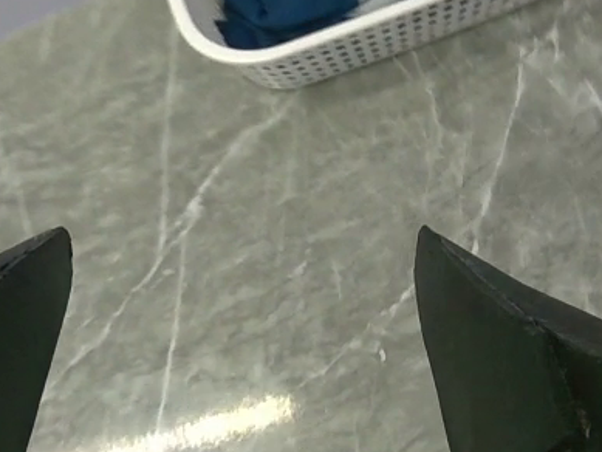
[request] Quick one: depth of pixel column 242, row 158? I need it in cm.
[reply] 49.3cm
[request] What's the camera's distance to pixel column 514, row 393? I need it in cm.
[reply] 9.4cm
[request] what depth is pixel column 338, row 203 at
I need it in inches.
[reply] 18.1in
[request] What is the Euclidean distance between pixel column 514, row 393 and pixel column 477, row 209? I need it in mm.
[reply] 354mm
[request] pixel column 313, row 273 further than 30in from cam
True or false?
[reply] false
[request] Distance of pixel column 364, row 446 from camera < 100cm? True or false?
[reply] true
